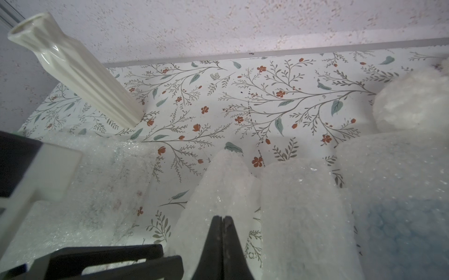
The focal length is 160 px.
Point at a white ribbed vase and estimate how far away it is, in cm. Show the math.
Location: (78, 72)
Endpoints: (66, 86), (93, 55)
Size in pixels = sqrt((93 - 66)^2 + (86 - 55)^2) = 41 px
True size: about 5.7 cm
Distance from the camera = focal length * true size / size in pixels = 160 * 5.7 / 41 = 22.2 cm
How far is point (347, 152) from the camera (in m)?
0.195
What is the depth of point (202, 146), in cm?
27.5
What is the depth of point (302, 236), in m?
0.134
